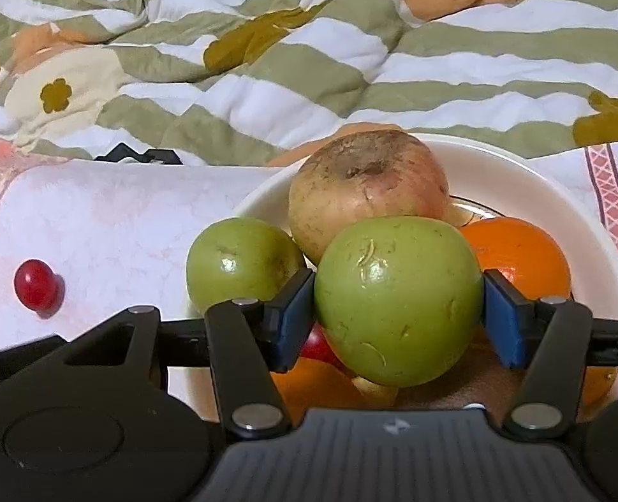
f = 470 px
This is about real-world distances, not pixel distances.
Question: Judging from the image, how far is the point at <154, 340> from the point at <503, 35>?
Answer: The distance is about 666 mm.

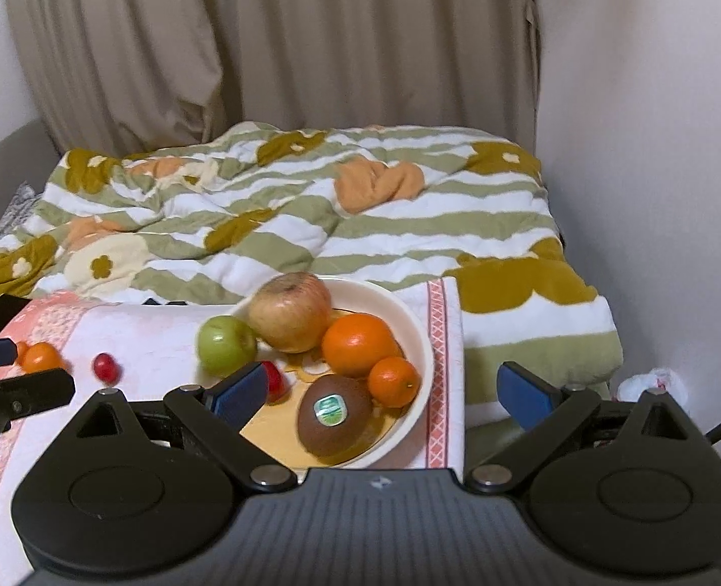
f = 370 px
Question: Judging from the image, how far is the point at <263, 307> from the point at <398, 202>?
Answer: The distance is about 612 mm.

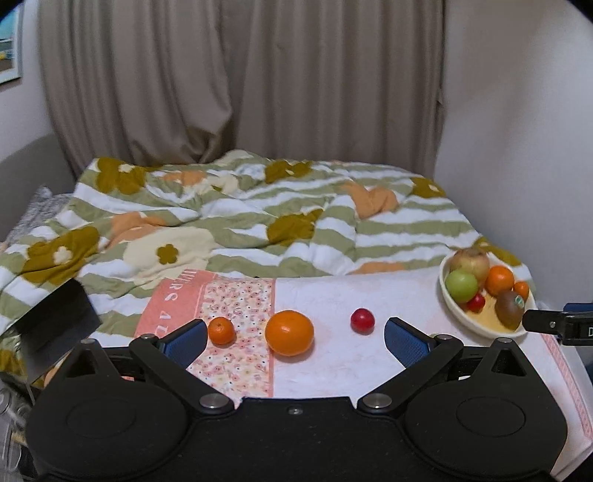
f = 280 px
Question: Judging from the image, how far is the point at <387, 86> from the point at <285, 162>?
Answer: The distance is about 699 mm.

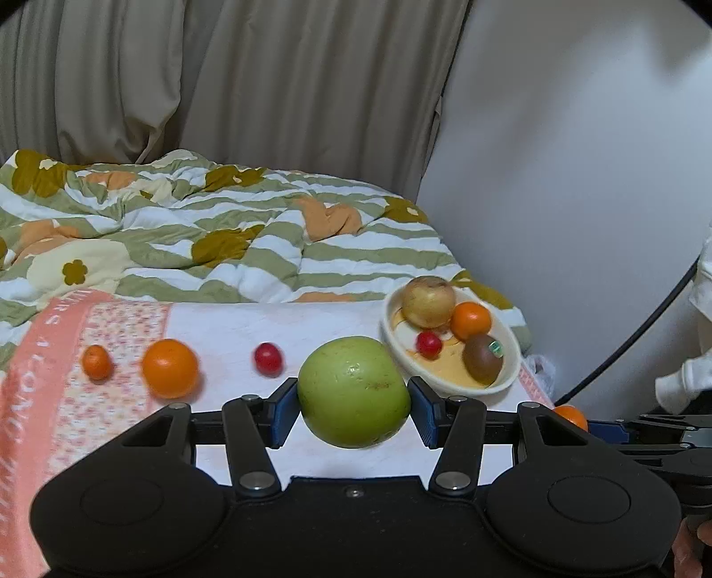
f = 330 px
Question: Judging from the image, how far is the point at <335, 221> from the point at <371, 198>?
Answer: The distance is about 295 mm.

